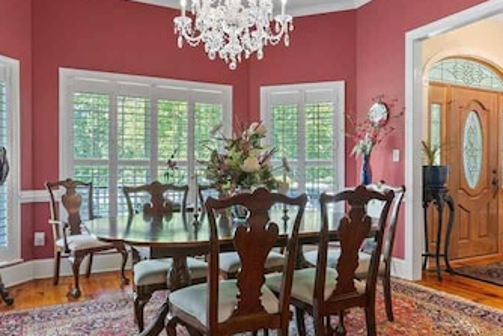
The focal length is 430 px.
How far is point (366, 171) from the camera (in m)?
4.492
